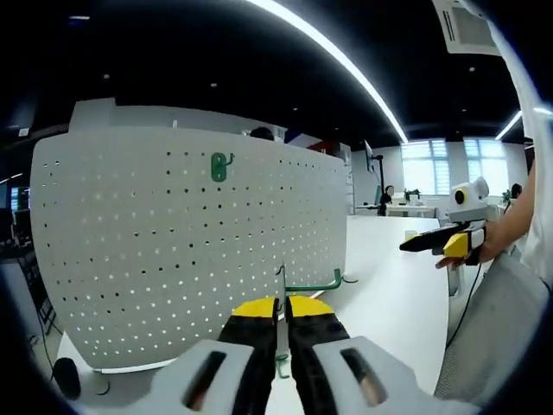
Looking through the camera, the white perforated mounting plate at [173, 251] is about 22 cm away.
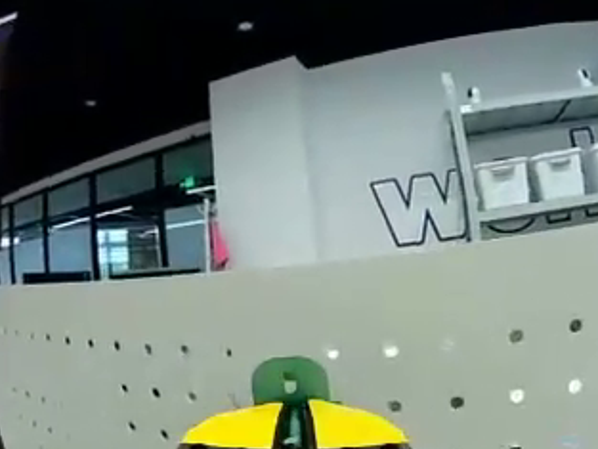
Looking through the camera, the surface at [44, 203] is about 447 cm away.
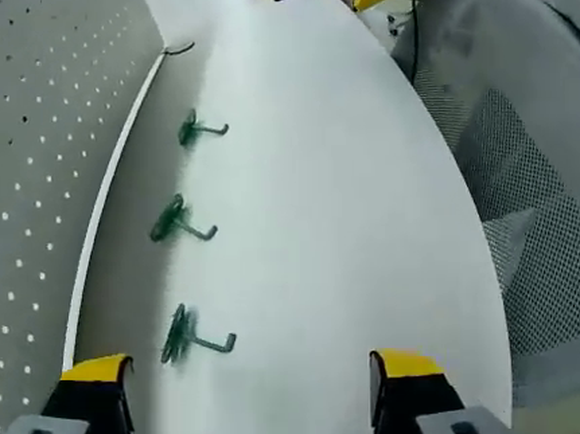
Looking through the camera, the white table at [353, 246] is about 21 cm away.
